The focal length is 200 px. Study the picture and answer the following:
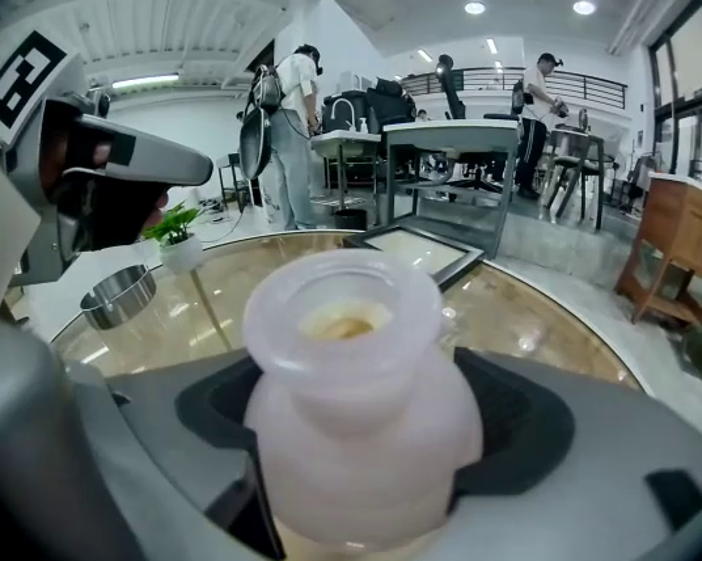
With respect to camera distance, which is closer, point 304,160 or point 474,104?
point 304,160

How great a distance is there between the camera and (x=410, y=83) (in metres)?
4.615

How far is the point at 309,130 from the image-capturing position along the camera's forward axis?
47.41 inches

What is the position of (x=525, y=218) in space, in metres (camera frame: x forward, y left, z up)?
(0.929, -1.093, 0.363)

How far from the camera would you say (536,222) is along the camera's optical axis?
0.893 meters

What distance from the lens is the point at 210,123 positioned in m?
3.252

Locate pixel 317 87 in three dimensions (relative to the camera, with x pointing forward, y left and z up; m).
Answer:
(0.956, 0.257, 1.269)

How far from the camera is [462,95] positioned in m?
3.791

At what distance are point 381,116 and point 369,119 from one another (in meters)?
0.123

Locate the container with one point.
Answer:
(356, 422)

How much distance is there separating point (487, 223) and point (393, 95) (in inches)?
62.29

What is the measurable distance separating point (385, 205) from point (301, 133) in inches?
35.40

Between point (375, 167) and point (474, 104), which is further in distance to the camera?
point (474, 104)

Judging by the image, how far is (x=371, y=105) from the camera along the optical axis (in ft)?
4.644

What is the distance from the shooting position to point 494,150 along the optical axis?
0.634m

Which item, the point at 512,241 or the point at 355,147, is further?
the point at 355,147

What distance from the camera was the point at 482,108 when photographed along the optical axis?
12.192 ft

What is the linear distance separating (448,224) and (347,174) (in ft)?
4.087
